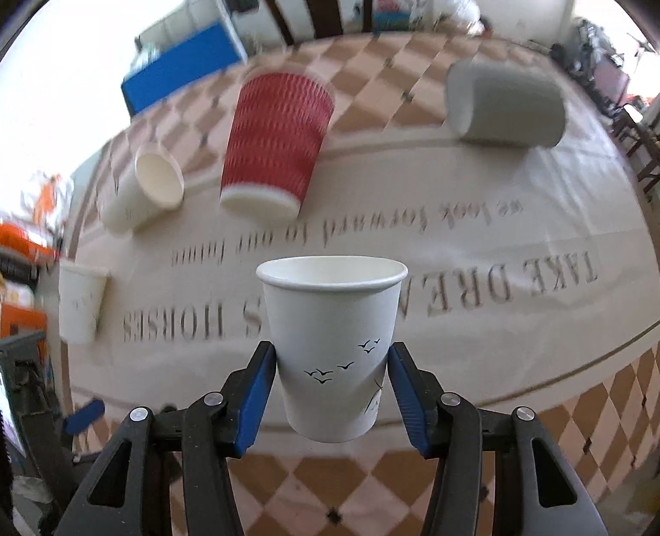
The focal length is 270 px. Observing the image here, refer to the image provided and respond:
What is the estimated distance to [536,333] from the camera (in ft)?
0.519

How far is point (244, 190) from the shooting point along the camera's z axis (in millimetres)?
164

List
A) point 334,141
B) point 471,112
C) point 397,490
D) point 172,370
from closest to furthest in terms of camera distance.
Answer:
point 397,490
point 471,112
point 172,370
point 334,141

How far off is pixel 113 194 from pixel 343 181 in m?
0.240

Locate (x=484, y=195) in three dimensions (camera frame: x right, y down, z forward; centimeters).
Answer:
(13.4, -6.5, 19.7)

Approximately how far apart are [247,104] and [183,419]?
0.207 metres

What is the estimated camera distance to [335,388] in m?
0.095

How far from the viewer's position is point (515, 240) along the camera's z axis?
182 mm

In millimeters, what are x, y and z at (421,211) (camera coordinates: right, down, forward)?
(74, -47, 203)

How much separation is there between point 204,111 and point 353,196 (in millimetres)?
269

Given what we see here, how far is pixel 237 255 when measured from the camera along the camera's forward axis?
0.220m

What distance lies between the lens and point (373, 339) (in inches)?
3.71

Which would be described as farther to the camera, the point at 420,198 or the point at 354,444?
the point at 420,198

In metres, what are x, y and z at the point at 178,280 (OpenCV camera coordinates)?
(-0.145, 0.011, 0.225)

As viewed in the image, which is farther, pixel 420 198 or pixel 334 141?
pixel 334 141

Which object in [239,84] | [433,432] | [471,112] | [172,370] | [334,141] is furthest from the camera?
[239,84]

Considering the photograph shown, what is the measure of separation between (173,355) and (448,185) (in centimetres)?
28.9

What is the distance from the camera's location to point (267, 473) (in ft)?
0.530

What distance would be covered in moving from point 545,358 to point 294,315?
0.202 metres

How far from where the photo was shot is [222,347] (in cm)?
19.9

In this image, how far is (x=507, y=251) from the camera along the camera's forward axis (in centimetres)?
18.1

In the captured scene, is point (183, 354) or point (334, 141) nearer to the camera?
point (183, 354)

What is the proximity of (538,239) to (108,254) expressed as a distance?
48.3cm
